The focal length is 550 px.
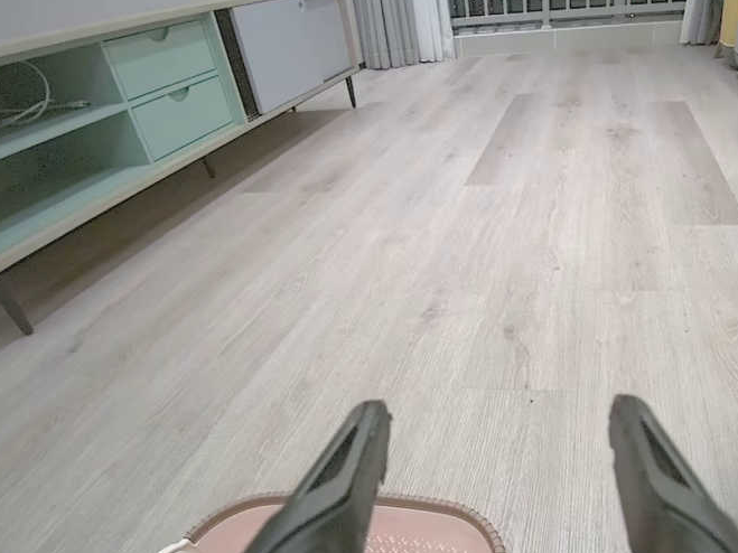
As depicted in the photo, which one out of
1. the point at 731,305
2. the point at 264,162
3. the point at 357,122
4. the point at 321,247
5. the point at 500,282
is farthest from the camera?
the point at 357,122

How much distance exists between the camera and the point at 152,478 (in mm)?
869

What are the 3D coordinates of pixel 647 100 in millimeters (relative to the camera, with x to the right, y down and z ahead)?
(1202, -777, 2301)

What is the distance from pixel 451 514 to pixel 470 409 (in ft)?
1.158

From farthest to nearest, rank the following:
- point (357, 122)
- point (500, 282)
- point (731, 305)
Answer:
point (357, 122), point (500, 282), point (731, 305)

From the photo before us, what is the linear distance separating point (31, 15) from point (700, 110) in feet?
7.294

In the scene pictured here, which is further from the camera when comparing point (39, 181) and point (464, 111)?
point (464, 111)

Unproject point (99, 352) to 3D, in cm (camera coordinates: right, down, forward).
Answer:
(-53.3, 15.8, 125.4)

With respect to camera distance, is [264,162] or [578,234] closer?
[578,234]

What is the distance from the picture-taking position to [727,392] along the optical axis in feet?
2.392

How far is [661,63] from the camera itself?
9.716ft

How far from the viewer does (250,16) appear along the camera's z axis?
2.073 metres

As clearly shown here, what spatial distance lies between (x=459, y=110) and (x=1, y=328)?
1.961 m

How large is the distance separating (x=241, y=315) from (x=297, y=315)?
129mm

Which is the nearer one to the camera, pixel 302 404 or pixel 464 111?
pixel 302 404

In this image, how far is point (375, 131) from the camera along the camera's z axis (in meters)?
2.531

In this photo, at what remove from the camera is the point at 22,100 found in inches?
62.78

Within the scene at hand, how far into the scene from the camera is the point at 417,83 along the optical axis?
134.66 inches

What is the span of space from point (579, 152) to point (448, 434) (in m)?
1.369

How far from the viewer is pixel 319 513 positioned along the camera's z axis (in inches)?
3.48

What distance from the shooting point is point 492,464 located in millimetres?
724

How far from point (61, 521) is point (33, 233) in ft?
2.458

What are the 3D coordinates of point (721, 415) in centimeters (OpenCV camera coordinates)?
(49.3, 19.6, 69.3)
